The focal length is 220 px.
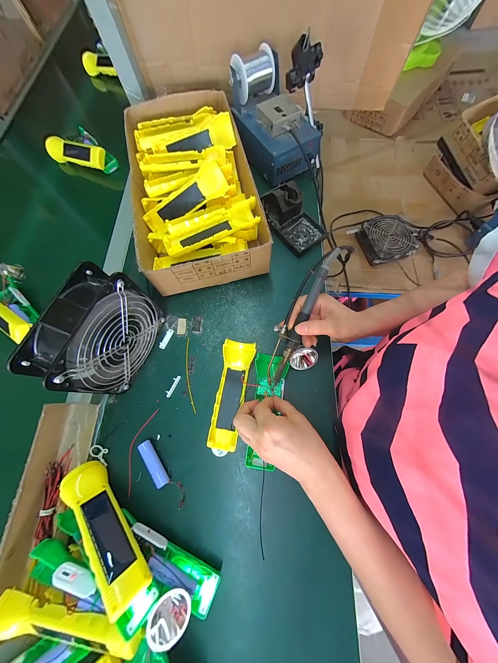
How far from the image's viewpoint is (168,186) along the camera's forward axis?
390mm

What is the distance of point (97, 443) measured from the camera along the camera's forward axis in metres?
0.335

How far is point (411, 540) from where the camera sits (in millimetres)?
169

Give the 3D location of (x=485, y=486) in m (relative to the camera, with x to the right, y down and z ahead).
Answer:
(0.156, 0.102, 0.142)

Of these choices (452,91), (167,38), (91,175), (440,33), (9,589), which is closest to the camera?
(9,589)

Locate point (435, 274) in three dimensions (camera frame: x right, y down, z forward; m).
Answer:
(0.533, -0.163, 0.616)

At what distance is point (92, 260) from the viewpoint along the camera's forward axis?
3.163 ft

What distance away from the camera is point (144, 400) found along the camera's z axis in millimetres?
355

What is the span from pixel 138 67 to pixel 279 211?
0.503 m

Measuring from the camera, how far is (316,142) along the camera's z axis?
439 millimetres

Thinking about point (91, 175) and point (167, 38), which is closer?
point (167, 38)

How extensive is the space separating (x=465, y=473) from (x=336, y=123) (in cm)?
109.2

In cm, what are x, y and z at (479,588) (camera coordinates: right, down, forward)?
(14.1, 15.7, 13.2)

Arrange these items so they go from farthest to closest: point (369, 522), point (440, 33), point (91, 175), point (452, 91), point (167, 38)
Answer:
1. point (452, 91)
2. point (440, 33)
3. point (91, 175)
4. point (167, 38)
5. point (369, 522)

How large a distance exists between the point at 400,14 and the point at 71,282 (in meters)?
0.794

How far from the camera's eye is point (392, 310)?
316 mm

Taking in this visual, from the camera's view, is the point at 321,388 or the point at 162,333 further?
the point at 162,333

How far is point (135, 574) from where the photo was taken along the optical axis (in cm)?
23.2

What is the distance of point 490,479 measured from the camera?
0.463 ft

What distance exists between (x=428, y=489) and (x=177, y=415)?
1.014 feet

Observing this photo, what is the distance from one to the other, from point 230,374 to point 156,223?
32.2 cm

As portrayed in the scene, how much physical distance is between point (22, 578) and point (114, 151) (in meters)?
1.498

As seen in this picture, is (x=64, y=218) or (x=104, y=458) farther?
(x=64, y=218)
